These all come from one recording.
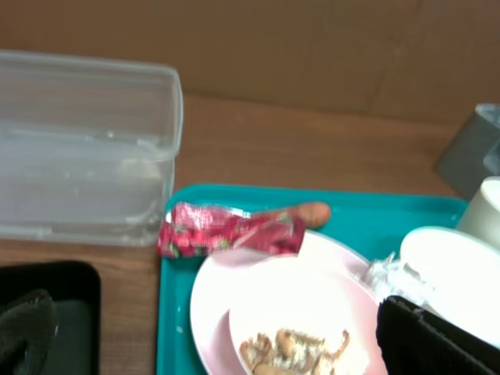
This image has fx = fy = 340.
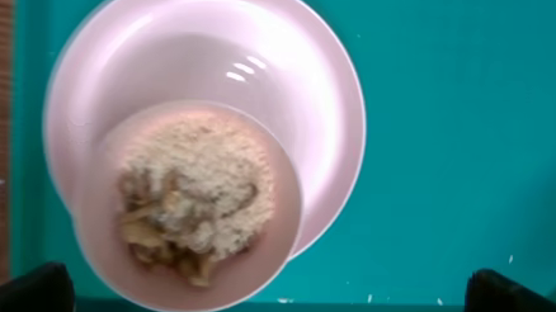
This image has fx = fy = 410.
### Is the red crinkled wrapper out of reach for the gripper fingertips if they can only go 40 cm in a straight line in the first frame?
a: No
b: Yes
a

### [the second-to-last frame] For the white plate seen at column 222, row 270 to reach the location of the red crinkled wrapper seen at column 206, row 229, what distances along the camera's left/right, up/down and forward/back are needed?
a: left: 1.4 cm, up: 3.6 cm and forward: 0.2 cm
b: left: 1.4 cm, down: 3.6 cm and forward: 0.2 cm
a

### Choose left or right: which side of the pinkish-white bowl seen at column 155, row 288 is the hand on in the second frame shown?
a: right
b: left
a

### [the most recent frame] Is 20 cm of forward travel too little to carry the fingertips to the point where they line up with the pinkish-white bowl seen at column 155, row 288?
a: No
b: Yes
a

